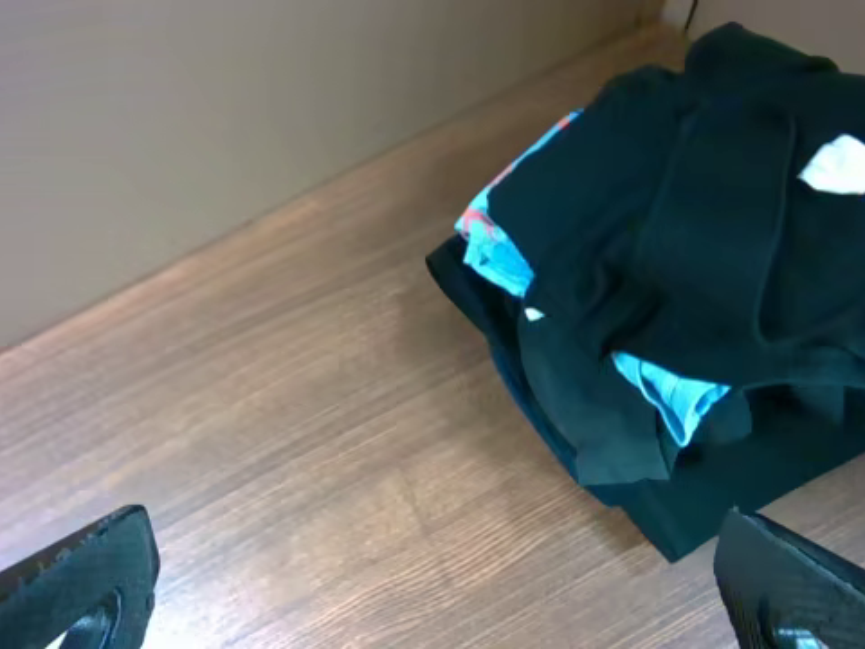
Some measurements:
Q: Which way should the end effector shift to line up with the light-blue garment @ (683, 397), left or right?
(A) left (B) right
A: (B) right
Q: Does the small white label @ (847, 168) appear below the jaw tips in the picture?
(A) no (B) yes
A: (A) no
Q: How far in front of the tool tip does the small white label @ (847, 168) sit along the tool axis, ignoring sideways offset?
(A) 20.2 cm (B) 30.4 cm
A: (A) 20.2 cm
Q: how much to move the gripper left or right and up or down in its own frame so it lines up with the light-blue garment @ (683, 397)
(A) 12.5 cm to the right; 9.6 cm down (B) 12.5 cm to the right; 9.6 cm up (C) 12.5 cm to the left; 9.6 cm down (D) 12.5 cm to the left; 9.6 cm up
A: (A) 12.5 cm to the right; 9.6 cm down
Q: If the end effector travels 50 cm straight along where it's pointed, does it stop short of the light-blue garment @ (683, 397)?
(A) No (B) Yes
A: (A) No
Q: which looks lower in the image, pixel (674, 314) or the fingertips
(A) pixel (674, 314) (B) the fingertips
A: (B) the fingertips
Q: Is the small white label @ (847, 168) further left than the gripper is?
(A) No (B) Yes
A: (A) No
